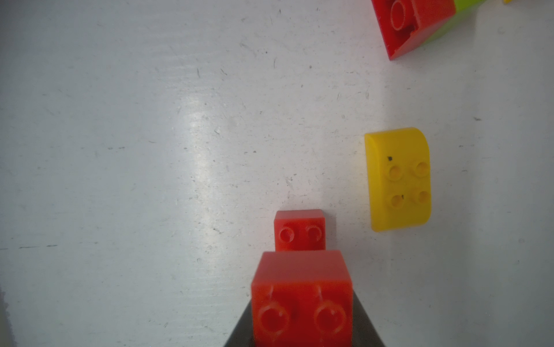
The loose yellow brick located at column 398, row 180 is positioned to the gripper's right.
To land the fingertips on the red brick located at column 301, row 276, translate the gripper 0.0 inches to the right, 1.3 inches up and 0.7 inches back.
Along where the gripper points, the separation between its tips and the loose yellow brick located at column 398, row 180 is 1.6 inches.
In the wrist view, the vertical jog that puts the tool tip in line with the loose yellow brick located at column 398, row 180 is 1.4 inches up.
